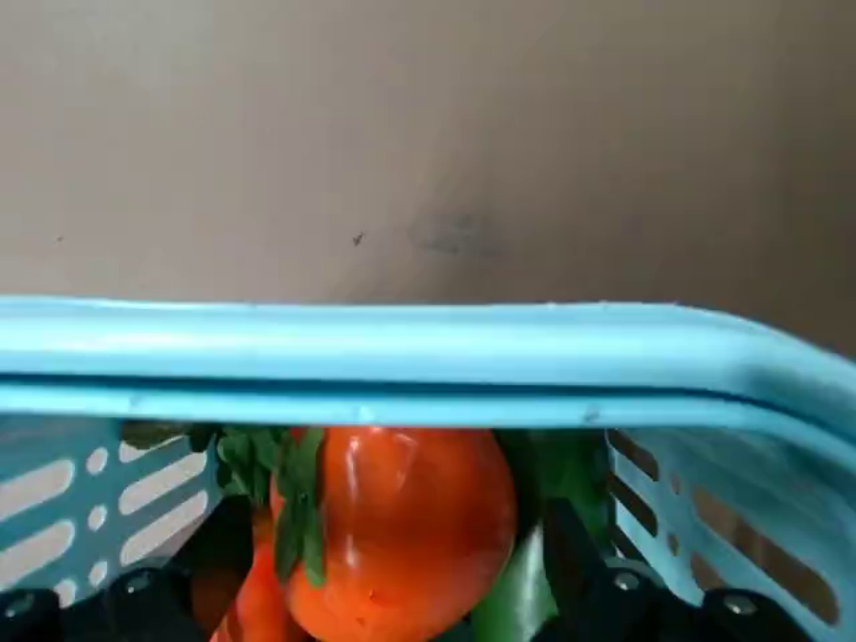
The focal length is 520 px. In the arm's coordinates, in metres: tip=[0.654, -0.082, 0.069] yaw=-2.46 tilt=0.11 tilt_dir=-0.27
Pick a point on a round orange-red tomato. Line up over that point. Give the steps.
Round orange-red tomato: pixel (396, 524)
Spot straight below the gripper: (401, 504)
Offset right in the picture ≈ 0.001 m
Offset up in the picture ≈ 0.002 m
Picture right, in the arm's axes = (cos(yaw), sin(yaw)) = (cos(-2.46), sin(-2.46)) = (-0.777, -0.630)
Picture up, in the arm's axes = (-sin(yaw), cos(yaw)) = (0.630, -0.777)
Move = offset right · picture right + offset up · picture up = 0.001 · (-0.777, -0.630) + 0.002 · (0.630, -0.777) = (0.000, -0.002) m
Goal = tip + move = (0.654, -0.082) + (0.000, -0.002) = (0.654, -0.084) m
Length of the move = √(0.000² + (-0.002)²) = 0.002 m
Lined up to begin with (within 0.02 m)? 0.002 < 0.02, so yes
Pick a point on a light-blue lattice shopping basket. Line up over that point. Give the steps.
Light-blue lattice shopping basket: pixel (401, 360)
Spot straight below the gripper: (401, 504)
Offset right in the picture ≈ 0.012 m
Offset up in the picture ≈ 0.053 m
Picture right, in the arm's axes = (cos(yaw), sin(yaw)) = (cos(-2.46), sin(-2.46)) = (-0.777, -0.630)
Picture up, in the arm's axes = (-sin(yaw), cos(yaw)) = (0.630, -0.777)
Move = offset right · picture right + offset up · picture up = 0.012 · (-0.777, -0.630) + 0.053 · (0.630, -0.777) = (0.024, -0.049) m
Goal = tip + move = (0.654, -0.082) + (0.024, -0.049) = (0.678, -0.131) m
Length of the move = √(0.024² + (-0.049)²) = 0.055 m
Lined up to begin with (within 0.02 m)? 0.055 ≥ 0.02, so no
